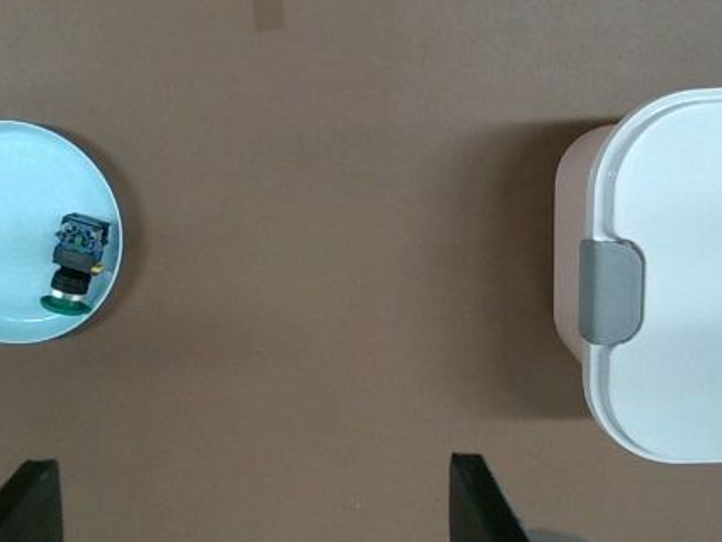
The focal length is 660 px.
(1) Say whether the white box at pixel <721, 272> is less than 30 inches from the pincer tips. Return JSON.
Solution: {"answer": true}
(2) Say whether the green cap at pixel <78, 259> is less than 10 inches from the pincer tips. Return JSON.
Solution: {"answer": false}
